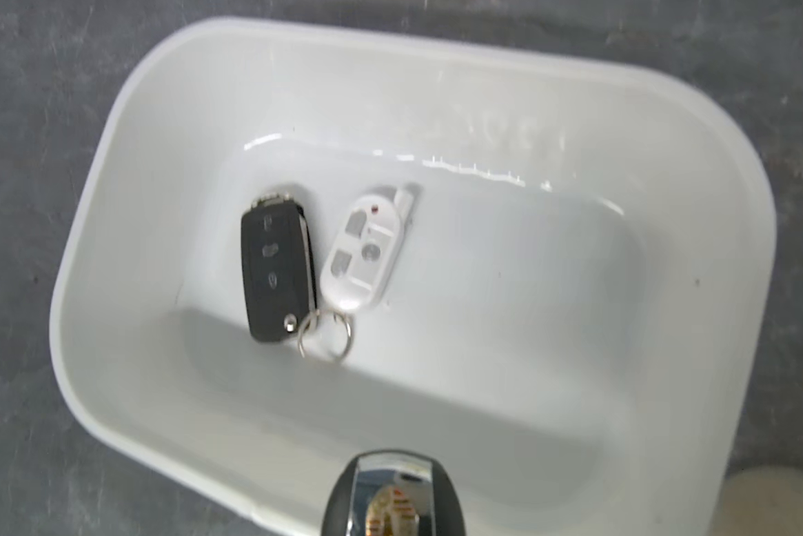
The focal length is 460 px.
With the camera unmoved, the horizontal direction the black car key must move in to be centred is right.
To get to the spot where the white remote located at (370, 234) is, the black car key located at (273, 225) should go, by the camera's axes, 0.047m right, 0.006m down and 0.009m back.
